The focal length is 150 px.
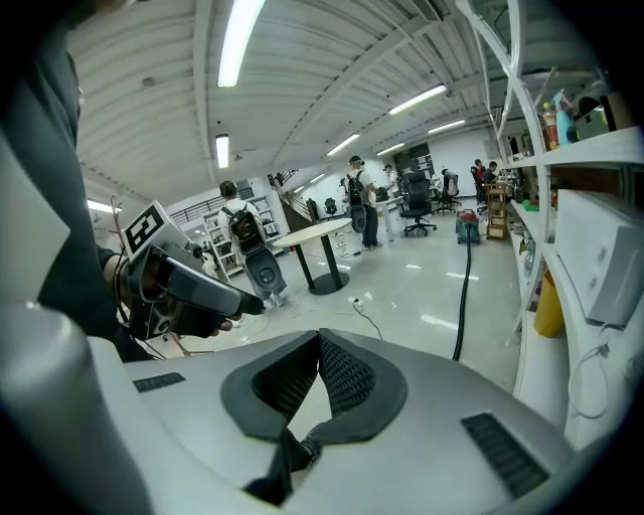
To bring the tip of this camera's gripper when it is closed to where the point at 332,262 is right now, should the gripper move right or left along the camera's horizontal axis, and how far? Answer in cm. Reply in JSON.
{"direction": "right", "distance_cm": 17.0}

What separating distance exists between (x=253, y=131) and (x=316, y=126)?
147.5 centimetres

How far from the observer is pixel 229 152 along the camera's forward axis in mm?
2709

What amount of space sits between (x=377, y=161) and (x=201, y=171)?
598.0cm

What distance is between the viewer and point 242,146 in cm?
271.2

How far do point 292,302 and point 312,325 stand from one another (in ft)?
1.979

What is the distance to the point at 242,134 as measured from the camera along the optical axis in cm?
230.3

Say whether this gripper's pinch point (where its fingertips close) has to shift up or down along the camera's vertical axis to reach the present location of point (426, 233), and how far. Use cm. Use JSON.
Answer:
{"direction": "up", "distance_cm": 48.2}

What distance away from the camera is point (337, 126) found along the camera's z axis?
3160 mm

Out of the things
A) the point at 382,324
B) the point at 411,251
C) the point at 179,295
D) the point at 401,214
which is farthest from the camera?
the point at 401,214

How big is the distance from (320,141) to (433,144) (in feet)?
15.754

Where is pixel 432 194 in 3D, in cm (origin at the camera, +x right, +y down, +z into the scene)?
(332.4, -182.1, 370.2)

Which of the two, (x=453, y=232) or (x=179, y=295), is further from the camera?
(x=453, y=232)

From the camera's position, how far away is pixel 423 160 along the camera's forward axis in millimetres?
4787

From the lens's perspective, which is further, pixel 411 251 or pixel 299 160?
pixel 299 160

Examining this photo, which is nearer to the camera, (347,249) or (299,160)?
(347,249)

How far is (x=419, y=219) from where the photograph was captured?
2.702 meters

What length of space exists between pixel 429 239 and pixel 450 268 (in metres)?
1.074

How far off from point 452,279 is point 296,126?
3885mm

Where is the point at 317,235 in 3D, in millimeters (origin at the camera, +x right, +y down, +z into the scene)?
(-15, -201, 1467)

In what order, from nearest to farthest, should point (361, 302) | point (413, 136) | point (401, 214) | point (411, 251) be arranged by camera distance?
point (361, 302) → point (411, 251) → point (401, 214) → point (413, 136)

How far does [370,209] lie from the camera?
2697 mm

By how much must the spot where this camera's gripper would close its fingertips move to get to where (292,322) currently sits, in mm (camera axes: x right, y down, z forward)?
(-277, 649, 1431)

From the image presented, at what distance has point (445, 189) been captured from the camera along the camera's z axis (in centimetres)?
313.5

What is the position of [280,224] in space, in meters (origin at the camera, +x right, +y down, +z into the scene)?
(-1.275, -1.046, 4.879)

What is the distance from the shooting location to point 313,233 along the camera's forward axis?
5.282 ft

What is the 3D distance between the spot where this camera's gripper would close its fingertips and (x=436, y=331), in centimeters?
122.8
